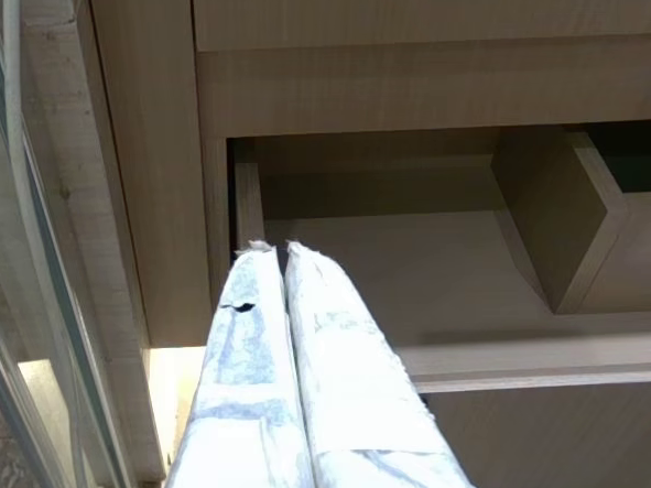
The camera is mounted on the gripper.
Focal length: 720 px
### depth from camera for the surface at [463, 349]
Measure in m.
Its depth is about 0.608 m.

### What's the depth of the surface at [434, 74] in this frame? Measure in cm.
The depth is 50.3 cm.

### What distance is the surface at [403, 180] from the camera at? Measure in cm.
Depth: 74.6 cm.

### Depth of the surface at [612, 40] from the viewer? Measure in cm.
50.1 cm from the camera.

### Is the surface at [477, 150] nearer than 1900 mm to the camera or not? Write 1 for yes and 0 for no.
1

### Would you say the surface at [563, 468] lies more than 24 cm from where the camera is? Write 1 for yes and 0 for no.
1

